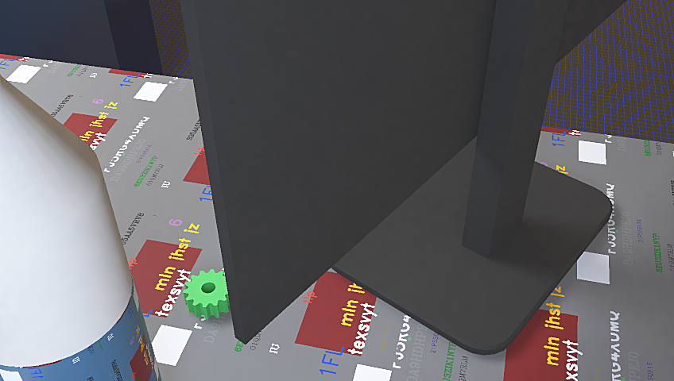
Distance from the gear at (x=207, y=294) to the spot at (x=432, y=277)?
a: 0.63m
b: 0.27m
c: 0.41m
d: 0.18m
d
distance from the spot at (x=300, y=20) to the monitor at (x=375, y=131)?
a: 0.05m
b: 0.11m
b
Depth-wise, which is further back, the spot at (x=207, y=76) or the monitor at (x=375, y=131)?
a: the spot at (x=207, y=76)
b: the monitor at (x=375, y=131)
b
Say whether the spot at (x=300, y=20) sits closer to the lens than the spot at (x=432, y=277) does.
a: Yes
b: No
a
